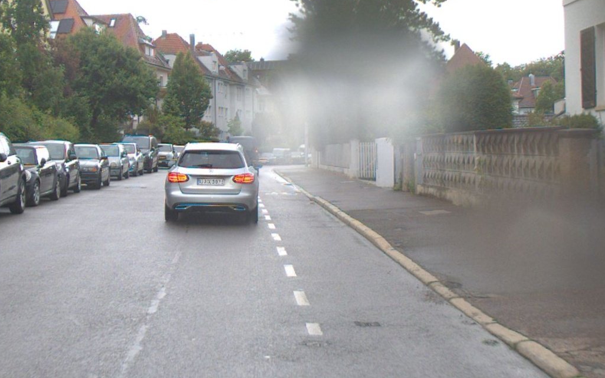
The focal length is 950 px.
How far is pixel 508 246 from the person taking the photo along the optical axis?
1290cm

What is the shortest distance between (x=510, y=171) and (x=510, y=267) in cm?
555

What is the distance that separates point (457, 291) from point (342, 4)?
1339 inches

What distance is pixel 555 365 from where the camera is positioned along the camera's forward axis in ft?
21.7

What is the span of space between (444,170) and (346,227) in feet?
17.2

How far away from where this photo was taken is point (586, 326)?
7527 millimetres

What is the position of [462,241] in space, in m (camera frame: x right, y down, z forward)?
(2.26, 0.70, 13.67)

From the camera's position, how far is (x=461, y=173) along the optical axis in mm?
19978

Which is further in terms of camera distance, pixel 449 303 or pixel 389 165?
pixel 389 165

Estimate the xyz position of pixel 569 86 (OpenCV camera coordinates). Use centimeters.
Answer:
(608, -223, 2197)

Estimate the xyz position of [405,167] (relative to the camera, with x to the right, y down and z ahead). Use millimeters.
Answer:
(2893, -584, 26880)

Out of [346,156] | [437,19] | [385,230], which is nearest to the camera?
[385,230]

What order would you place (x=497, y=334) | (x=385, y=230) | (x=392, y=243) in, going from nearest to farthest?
(x=497, y=334) < (x=392, y=243) < (x=385, y=230)

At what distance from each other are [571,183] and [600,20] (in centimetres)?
774

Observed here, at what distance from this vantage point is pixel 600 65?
20.2m

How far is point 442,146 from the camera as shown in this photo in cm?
2171

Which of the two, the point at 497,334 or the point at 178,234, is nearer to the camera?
the point at 497,334

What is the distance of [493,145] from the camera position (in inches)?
689

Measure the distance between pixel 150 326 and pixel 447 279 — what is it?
401 cm

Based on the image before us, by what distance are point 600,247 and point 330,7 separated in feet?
105

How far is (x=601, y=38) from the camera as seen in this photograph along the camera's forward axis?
783 inches

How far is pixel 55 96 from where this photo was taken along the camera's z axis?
170 feet

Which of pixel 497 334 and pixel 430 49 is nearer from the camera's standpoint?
pixel 497 334
